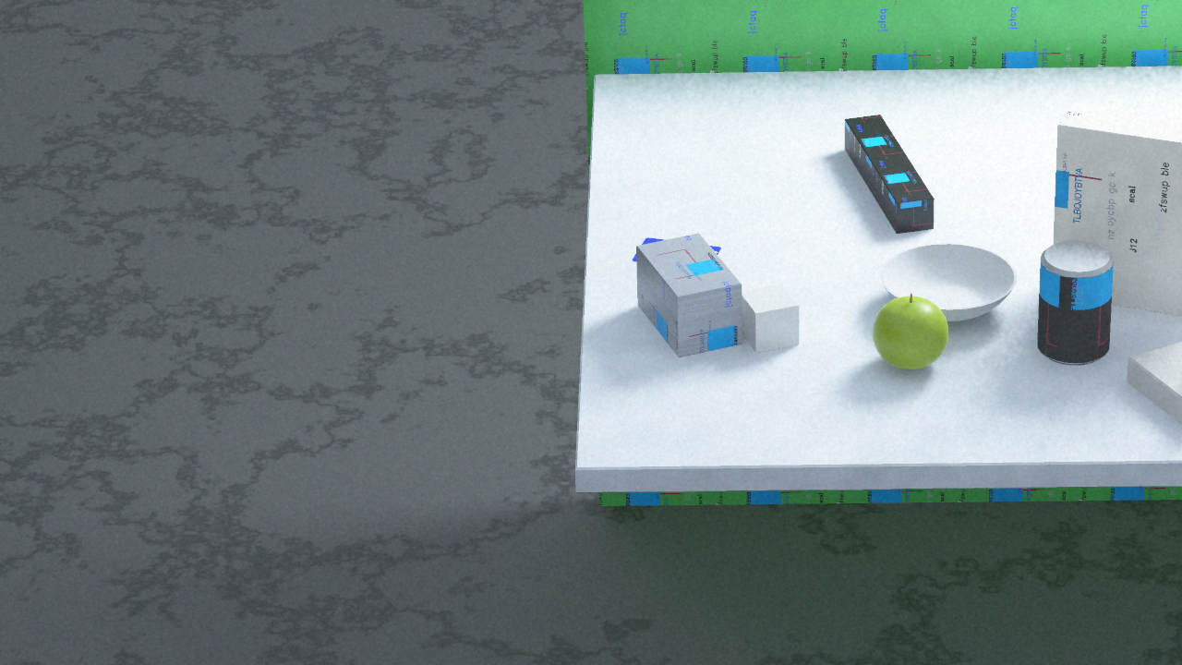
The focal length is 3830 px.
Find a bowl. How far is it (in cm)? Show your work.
Position in the image: (951, 278)
Edges: (896, 255), (1002, 300)
Apparent size = sqrt((1002 - 896)^2 + (300 - 255)^2) = 115 px
Actual size: about 12.5 cm
Depth = focal length * actual size / apparent size = 3830 * 12.5 / 115 = 416.3 cm
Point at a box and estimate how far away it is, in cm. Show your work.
Position in the image: (888, 174)
Edges: (868, 186), (910, 161)
Apparent size = sqrt((910 - 868)^2 + (186 - 161)^2) = 49 px
Actual size: about 5.4 cm
Depth = focal length * actual size / apparent size = 3830 * 5.4 / 49 = 422.1 cm
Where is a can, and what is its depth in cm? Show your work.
Position in the image: (1075, 302)
Edges: (1073, 365), (1077, 240)
Apparent size = sqrt((1077 - 1073)^2 + (365 - 240)^2) = 125 px
Actual size: about 12.7 cm
Depth = focal length * actual size / apparent size = 3830 * 12.7 / 125 = 389.1 cm
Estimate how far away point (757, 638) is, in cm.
457.5
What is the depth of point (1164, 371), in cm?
384.6
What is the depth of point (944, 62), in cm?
451.2
